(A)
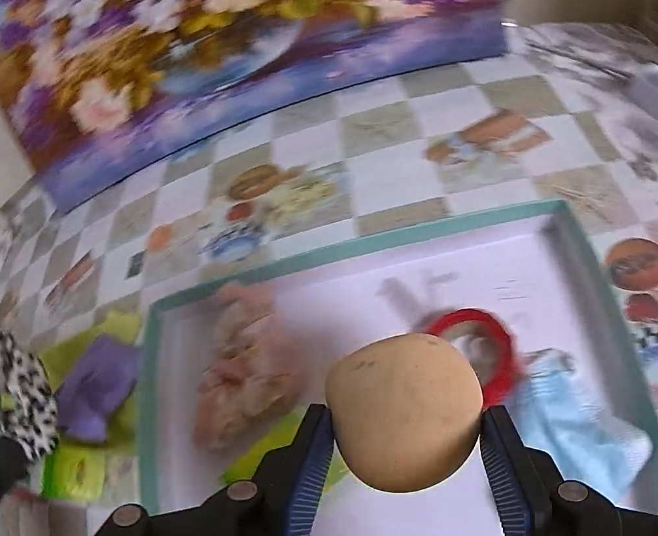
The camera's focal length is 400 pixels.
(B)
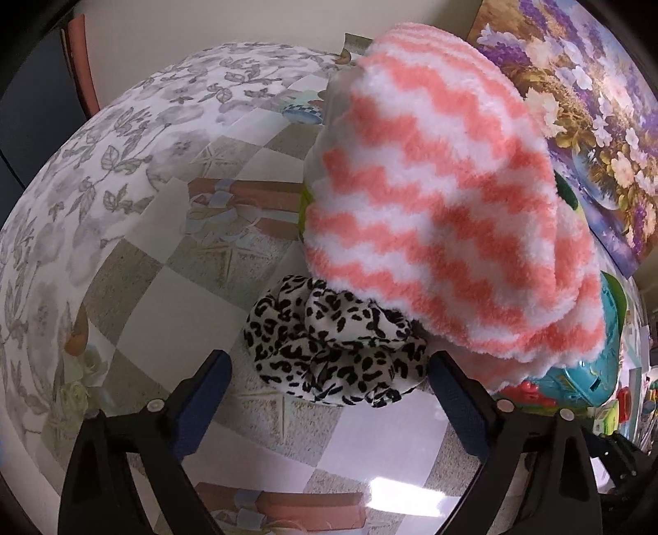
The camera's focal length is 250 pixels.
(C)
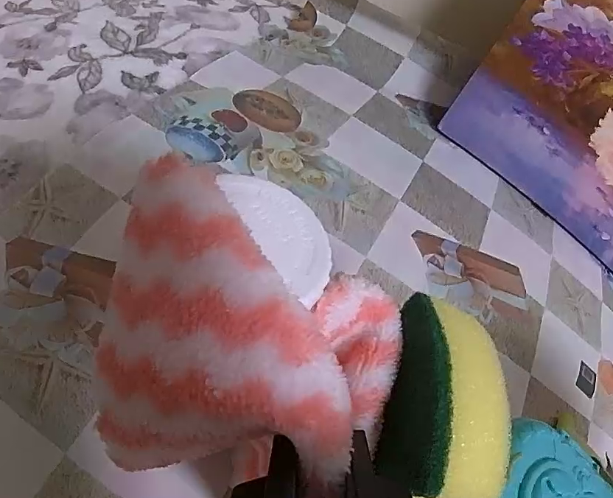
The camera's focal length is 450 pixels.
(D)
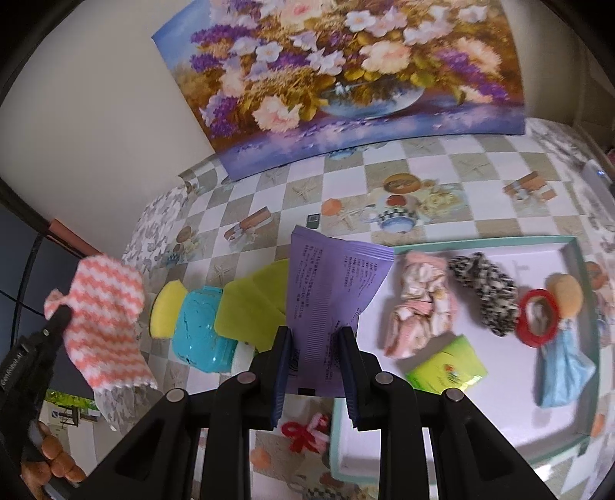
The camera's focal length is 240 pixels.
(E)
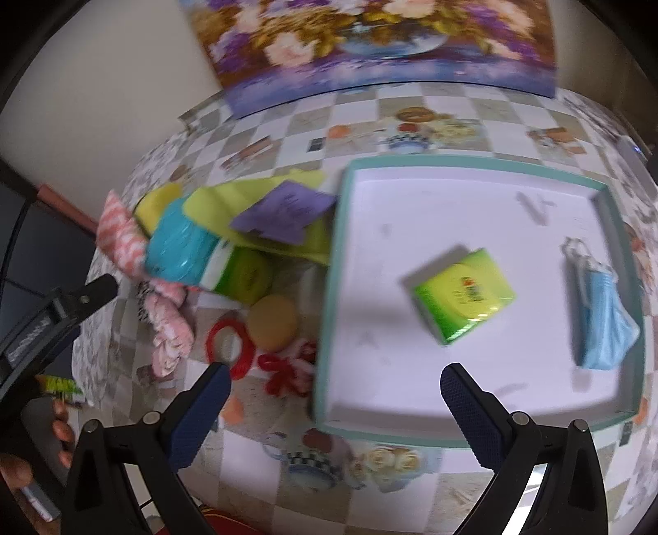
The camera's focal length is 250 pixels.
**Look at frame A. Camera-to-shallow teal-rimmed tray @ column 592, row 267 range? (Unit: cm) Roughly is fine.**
about 19 cm

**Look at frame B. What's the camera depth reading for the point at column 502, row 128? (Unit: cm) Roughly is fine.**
about 5 cm

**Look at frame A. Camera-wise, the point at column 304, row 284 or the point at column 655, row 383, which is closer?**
the point at column 655, row 383

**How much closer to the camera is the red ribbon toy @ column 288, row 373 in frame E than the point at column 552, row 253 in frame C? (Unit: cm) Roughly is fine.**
16 cm

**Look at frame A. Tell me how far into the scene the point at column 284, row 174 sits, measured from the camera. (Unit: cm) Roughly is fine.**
about 34 cm

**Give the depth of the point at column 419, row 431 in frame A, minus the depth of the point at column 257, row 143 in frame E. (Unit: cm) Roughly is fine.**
-23 cm

